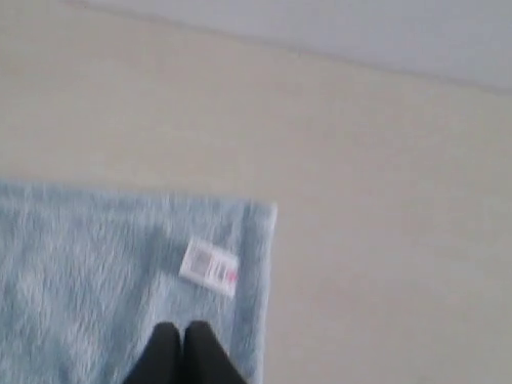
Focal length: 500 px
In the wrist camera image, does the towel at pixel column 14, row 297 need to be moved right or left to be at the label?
right
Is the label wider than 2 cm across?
Yes
